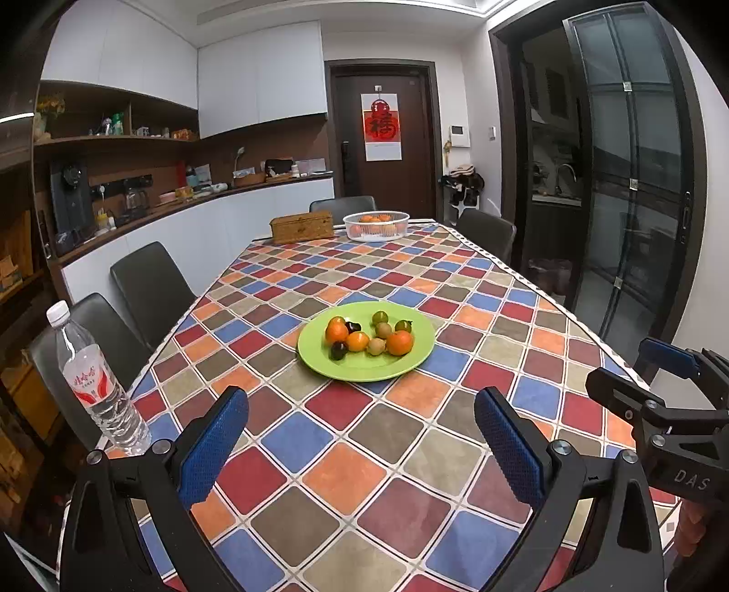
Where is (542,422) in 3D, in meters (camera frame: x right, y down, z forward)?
(0.224, 0.140, 0.274)

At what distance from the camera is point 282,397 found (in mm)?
360

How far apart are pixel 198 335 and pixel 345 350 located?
0.335m

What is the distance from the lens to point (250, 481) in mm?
245

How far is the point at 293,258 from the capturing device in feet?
2.937

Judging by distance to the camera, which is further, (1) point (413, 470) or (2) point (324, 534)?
(1) point (413, 470)

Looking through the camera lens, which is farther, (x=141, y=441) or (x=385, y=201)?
(x=385, y=201)

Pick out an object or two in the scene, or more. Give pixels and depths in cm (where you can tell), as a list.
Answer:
- water bottle (94,383)
- white basket (376,226): 96.6 cm
- wicker box (302,229): 107.0 cm
- green plate (419,360): 38.0 cm
- glass sliding door (638,182)

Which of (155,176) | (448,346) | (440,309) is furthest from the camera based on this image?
(155,176)

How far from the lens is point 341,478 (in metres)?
0.250

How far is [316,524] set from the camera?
0.203 meters

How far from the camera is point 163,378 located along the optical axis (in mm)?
396

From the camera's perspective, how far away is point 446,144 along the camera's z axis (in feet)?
6.851

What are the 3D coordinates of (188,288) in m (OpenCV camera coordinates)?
(-0.813, -0.102, 1.136)

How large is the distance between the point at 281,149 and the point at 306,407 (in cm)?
227.6

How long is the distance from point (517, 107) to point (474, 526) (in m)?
2.324

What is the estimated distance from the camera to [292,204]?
1981mm

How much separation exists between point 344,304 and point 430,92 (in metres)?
2.426
